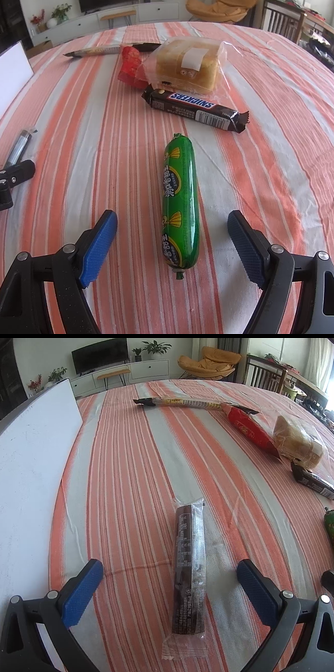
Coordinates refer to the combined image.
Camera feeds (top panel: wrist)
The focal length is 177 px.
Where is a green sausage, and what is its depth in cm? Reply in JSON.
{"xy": [180, 202], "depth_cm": 10.2}
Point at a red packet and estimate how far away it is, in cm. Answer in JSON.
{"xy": [129, 67], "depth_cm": 18.9}
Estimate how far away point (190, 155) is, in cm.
12.4
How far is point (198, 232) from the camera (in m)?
0.097
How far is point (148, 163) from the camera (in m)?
0.143
